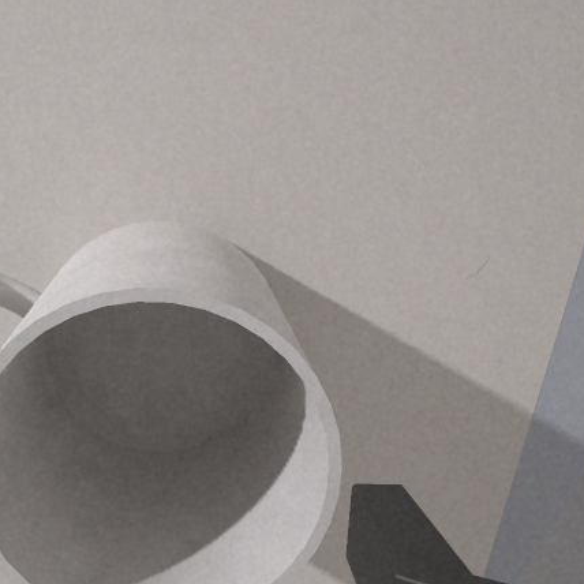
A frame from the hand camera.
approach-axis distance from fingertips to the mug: 160 millimeters.
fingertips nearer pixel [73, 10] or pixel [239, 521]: Pixel [239, 521].
